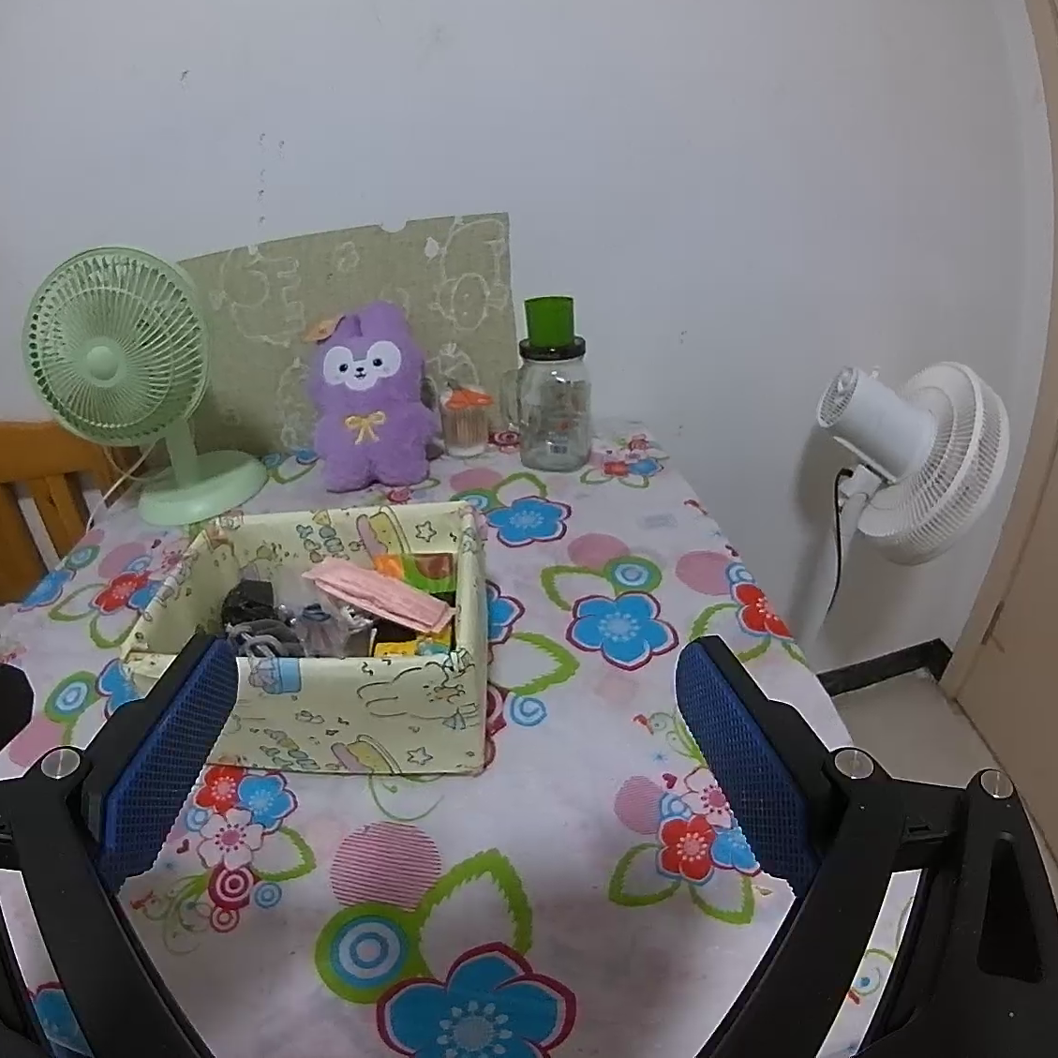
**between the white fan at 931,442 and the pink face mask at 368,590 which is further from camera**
the white fan

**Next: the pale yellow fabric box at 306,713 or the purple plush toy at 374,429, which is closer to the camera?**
the pale yellow fabric box

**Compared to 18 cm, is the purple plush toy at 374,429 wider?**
nope

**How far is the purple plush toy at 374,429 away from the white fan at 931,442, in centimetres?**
69.8 cm

